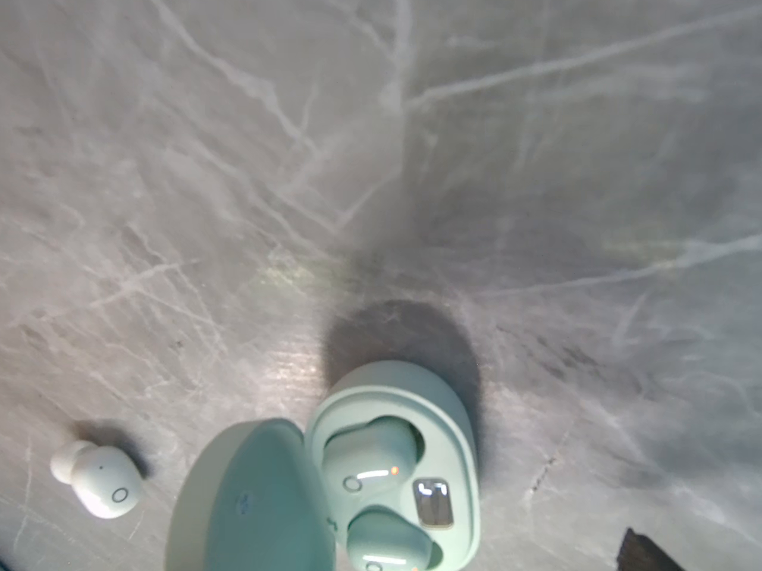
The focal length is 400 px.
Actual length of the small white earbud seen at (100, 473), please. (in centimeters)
2.7
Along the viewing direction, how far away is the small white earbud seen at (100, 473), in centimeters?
12.0
